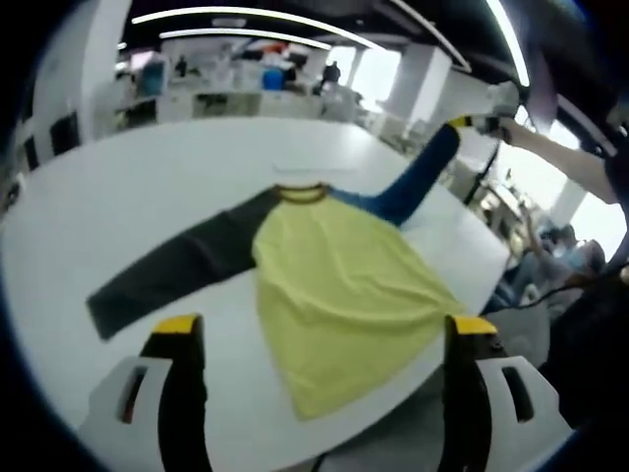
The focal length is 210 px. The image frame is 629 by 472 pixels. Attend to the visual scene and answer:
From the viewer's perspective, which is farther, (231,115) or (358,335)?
(231,115)

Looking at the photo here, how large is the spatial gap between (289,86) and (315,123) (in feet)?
5.142

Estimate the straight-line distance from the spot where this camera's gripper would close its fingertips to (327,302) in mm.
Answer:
182

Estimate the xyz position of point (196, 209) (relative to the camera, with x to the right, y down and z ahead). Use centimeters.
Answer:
(-25.5, -4.1, 36.7)

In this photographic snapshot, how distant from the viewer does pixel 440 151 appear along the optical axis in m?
0.396

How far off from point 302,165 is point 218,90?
6.379 feet

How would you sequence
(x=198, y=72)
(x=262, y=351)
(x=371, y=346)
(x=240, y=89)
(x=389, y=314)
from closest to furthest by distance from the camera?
(x=262, y=351) → (x=371, y=346) → (x=389, y=314) → (x=240, y=89) → (x=198, y=72)

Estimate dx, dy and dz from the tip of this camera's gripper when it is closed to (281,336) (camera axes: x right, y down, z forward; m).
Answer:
(-0.050, 0.087, 0.118)

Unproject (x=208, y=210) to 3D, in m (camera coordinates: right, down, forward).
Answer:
(-0.228, -0.039, 0.376)

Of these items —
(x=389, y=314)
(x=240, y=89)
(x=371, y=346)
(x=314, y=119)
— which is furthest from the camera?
(x=314, y=119)

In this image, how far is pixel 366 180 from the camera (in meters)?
0.647

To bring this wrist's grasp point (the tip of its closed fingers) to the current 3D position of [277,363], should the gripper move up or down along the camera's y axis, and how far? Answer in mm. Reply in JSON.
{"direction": "down", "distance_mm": 112}

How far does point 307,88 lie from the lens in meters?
2.249

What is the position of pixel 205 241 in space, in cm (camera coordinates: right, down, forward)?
(-19.9, 1.9, 31.9)

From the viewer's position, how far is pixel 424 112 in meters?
3.603

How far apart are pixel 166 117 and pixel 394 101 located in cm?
434.4

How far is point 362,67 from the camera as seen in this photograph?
4.276 metres

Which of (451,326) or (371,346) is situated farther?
(371,346)

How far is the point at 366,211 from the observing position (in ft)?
1.645

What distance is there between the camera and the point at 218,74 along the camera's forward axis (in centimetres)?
152.1

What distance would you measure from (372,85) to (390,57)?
0.933 meters

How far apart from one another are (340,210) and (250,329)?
0.326 metres

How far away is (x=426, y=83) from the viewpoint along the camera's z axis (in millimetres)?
3063

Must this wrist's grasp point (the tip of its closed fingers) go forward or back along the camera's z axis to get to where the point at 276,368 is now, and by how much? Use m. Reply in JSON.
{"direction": "forward", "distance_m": 0.087}

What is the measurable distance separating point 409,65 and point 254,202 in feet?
15.926

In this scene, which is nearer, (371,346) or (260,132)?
(371,346)

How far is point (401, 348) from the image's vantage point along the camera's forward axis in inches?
10.43
